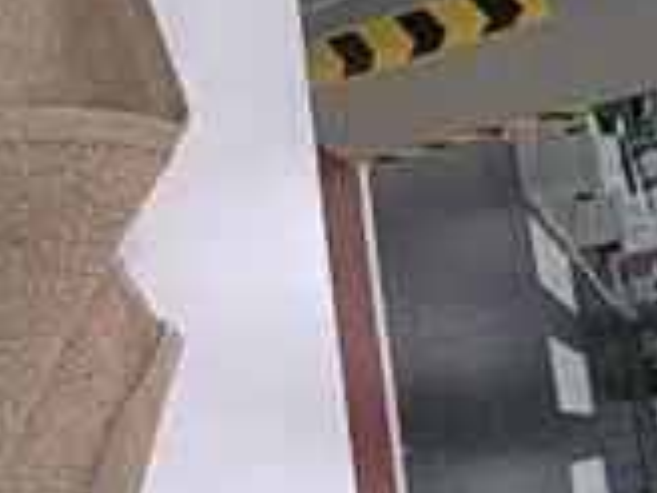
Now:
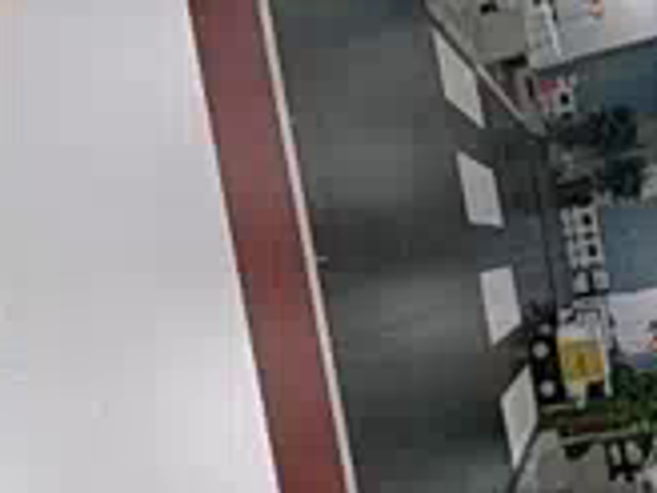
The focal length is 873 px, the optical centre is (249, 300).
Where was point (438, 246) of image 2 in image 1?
[527, 433]
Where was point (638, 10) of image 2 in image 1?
out of view
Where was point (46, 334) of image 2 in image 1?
out of view
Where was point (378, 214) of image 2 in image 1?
[468, 401]
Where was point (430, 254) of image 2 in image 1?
[519, 441]
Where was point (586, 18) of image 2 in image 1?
out of view
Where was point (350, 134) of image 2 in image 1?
[443, 319]
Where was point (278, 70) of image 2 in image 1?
[375, 255]
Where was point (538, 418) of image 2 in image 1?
out of view
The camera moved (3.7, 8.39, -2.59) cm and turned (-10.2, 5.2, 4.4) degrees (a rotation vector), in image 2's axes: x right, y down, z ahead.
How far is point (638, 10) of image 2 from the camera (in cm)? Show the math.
Same point in image 1: out of view, so can't triangulate
Depth ≈ 1337.8 cm
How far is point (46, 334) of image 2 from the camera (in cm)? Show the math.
Same point in image 1: out of view, so can't triangulate
Depth ≈ 36.0 cm
